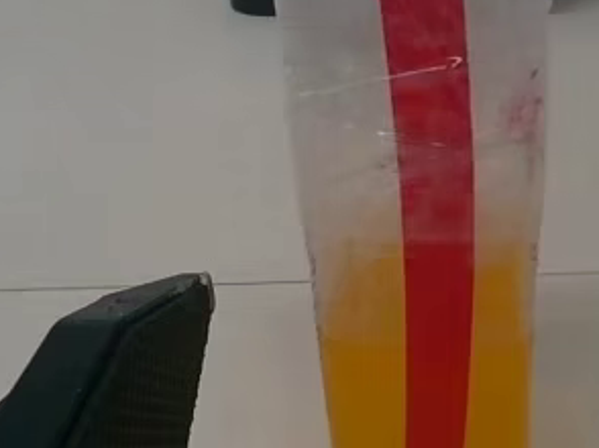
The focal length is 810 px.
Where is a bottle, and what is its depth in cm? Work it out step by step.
Position in the image: (416, 147)
Endpoints: (290, 142), (545, 142)
Size in pixels = 545 − 290 = 255 px
Physical size ≈ 4.1 cm
Distance from the camera = focal length × physical size / size in pixels = 810 × 4.1 / 255 = 13.0 cm
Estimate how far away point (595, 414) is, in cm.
21.1
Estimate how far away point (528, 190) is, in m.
0.13
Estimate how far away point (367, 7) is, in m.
0.12
